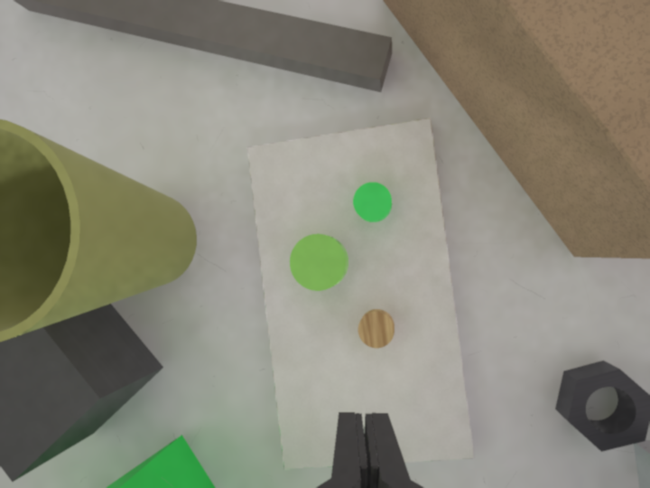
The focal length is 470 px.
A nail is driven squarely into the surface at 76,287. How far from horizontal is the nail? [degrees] 6°.
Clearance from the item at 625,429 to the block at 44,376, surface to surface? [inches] 7.8 inches.
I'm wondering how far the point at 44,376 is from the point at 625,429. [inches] 9.9 inches.
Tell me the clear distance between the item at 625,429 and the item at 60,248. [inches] 7.5 inches.
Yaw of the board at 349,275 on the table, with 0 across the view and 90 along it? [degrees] 83°.
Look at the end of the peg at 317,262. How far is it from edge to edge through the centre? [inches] 1.1 inches.
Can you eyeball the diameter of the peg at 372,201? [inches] 0.7 inches.
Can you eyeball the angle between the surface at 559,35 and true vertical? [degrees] 90°.
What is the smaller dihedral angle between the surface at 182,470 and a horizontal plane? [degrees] 90°.
